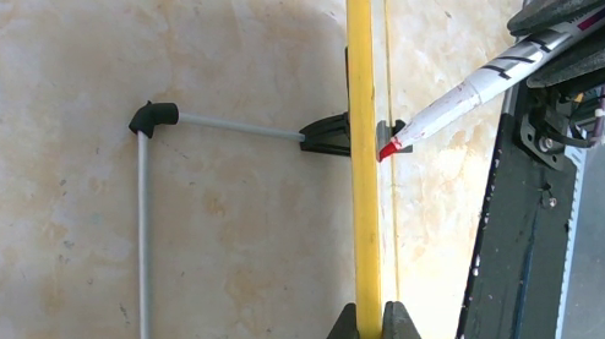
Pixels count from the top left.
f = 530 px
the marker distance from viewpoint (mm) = 159
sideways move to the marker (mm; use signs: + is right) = +35
